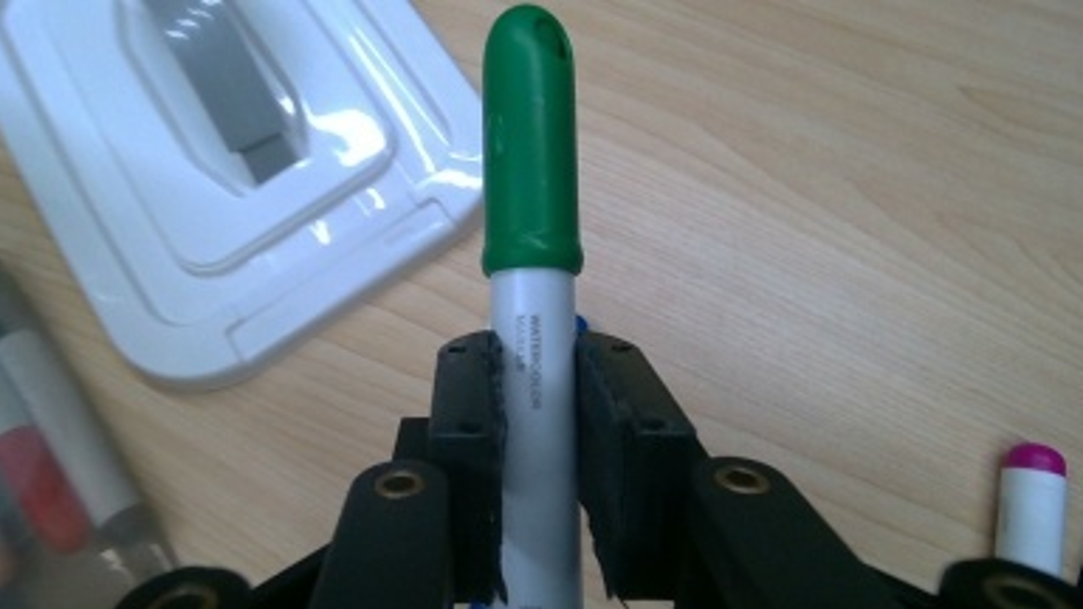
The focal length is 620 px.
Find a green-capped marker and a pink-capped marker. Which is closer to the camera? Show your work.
Green-capped marker: pixel (531, 139), depth ~ 10.2 cm
Pink-capped marker: pixel (1033, 494), depth ~ 18.7 cm
Depths: 10.2 < 18.7
Answer: green-capped marker
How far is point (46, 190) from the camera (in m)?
0.245
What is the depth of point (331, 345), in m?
0.231
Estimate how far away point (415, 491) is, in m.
0.070
